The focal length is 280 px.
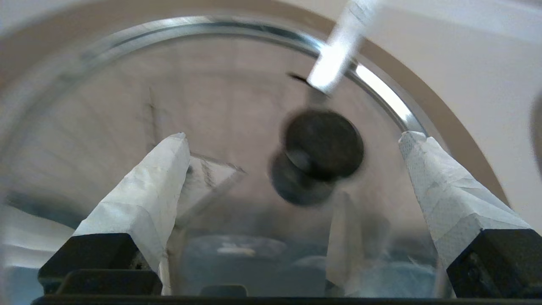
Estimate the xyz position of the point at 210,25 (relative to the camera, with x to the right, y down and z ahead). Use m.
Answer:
(-0.044, -0.094, 0.197)

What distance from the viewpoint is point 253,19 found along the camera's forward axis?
0.675 feet

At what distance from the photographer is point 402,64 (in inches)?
9.21

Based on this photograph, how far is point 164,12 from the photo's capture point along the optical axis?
192mm

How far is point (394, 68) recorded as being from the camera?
22.9cm

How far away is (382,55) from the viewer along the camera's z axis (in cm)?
23.5

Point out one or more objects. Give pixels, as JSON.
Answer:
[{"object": "lid", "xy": [211, 102]}, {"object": "handle", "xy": [339, 55]}, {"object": "knob", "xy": [323, 146]}]

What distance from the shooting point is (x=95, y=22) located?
0.581 ft

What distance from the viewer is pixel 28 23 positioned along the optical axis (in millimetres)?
165

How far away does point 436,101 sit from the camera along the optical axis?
0.728ft

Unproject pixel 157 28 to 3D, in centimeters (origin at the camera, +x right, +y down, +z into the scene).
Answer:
(-7.8, -8.7, 18.6)
